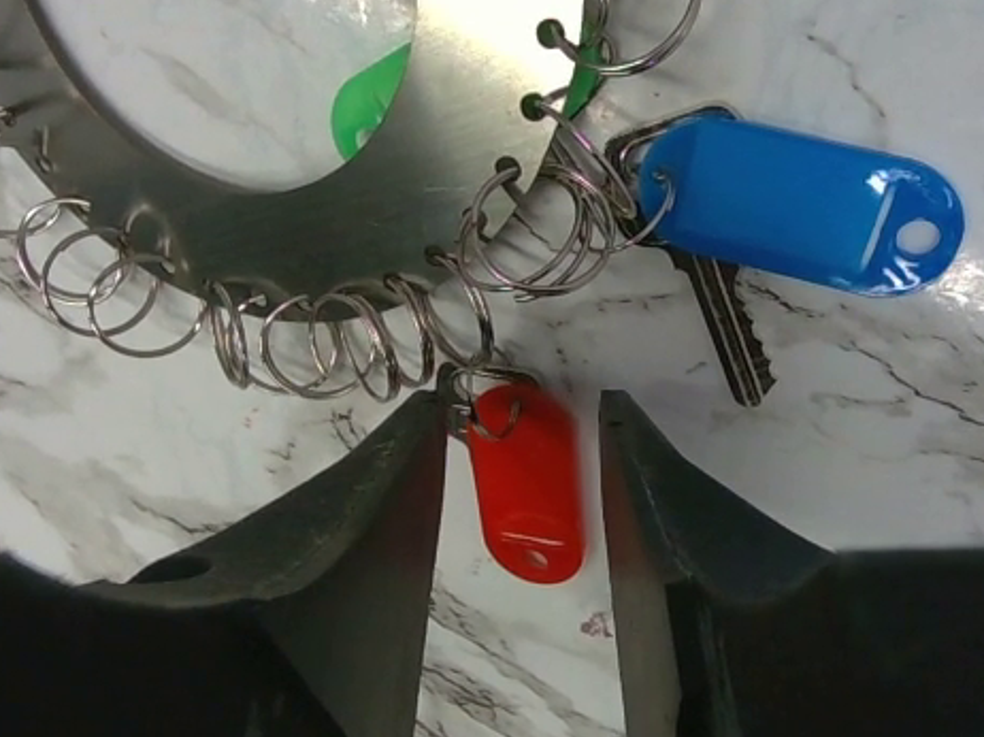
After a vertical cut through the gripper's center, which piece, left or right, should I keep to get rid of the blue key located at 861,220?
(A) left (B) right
(A) left
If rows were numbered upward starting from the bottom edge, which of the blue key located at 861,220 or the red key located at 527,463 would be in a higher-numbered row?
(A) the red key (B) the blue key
(B) the blue key
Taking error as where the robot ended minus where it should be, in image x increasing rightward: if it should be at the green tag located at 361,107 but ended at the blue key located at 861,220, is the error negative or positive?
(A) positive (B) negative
(A) positive
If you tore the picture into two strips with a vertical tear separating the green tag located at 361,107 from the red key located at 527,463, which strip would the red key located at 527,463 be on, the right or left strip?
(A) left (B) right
(B) right
